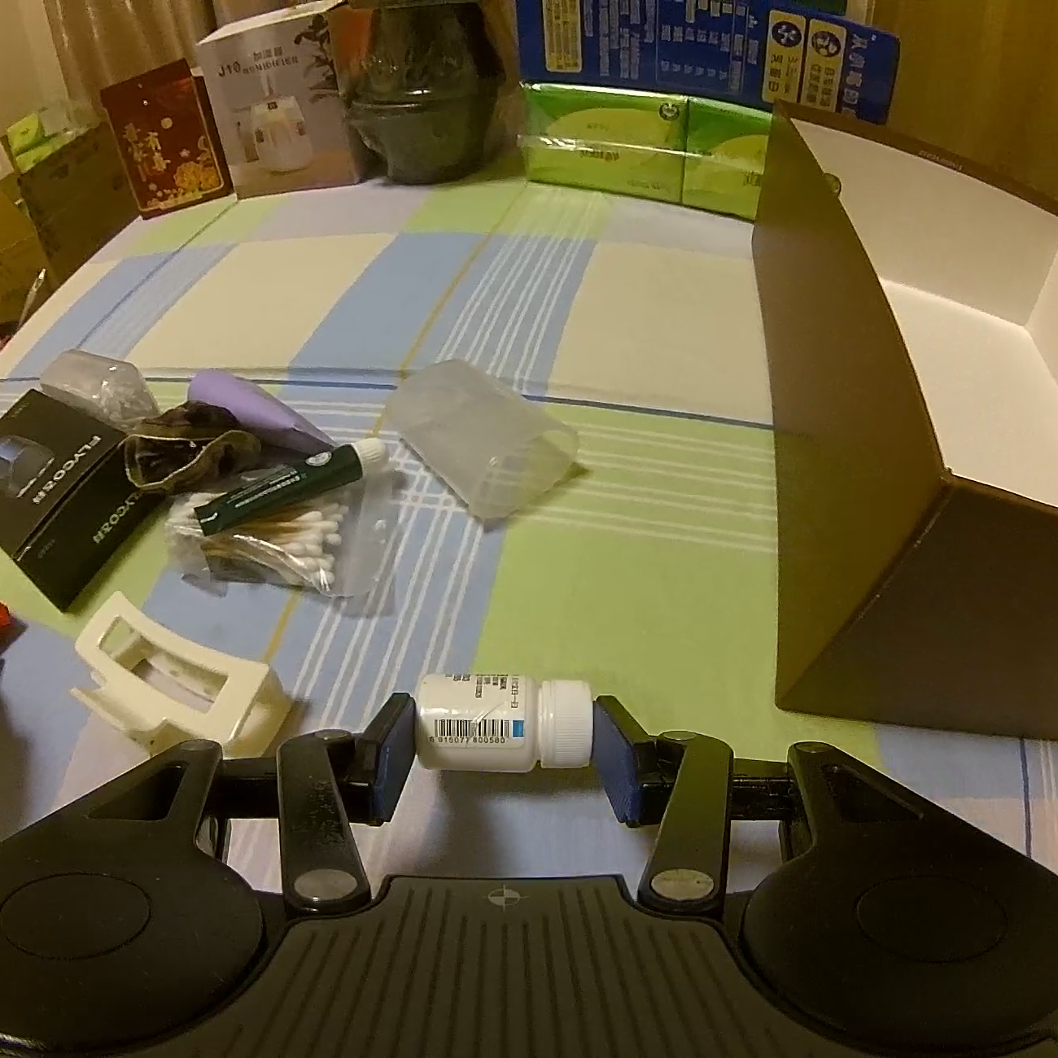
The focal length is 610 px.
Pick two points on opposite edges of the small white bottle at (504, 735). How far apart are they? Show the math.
True size ≈ 2.4 cm
Edge pixels: (504, 675), (504, 771)
Size in pixels = 771 − 675 = 96 px
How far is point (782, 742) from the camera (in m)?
0.186
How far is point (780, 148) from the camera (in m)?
0.258
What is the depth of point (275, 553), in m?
0.223
